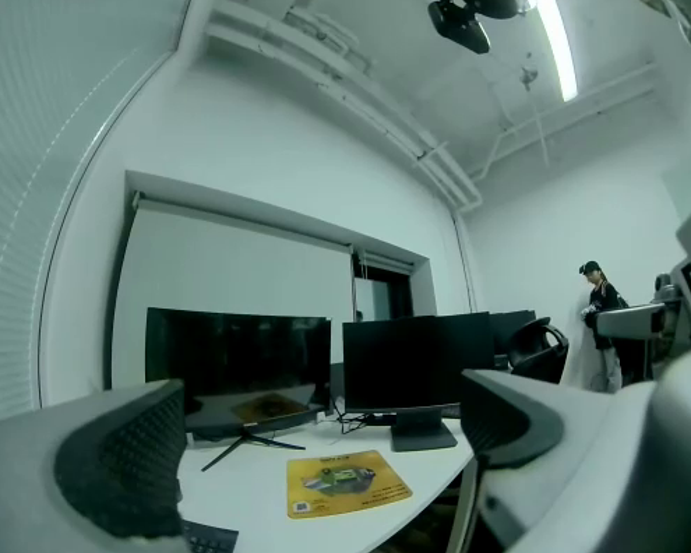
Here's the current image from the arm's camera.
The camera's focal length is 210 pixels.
Input: Quick check: how far is the spot at pixel (x=381, y=173) from the spot at pixel (x=490, y=205)?
A: 1.85m
B: 1.09m
Output: A
Input: Give me the depth of the spot at pixel (x=513, y=226).
A: 0.84m
B: 0.50m
C: 1.40m
D: 2.36m
Output: D
Input: How long would a straight line from the spot at pixel (x=412, y=185) to the spot at pixel (x=513, y=226) be?
A: 0.79m
B: 1.49m
Output: B
Input: From this vantage point, how far off is the spot at pixel (x=443, y=115)?
A: 1.02m
B: 2.05m
C: 4.12m
Output: B
Input: Quick one: depth of the spot at pixel (x=381, y=173)?
A: 1.78m
B: 3.23m
Output: A
Input: Could you work out the distance between the spot at pixel (x=443, y=115) and the spot at pixel (x=317, y=275)?
A: 3.92m
B: 2.45m
Output: B
Input: Which of the spot at pixel (x=317, y=275) and the spot at pixel (x=490, y=205) is the camera farther from?
A: the spot at pixel (x=490, y=205)
B: the spot at pixel (x=317, y=275)
Output: A
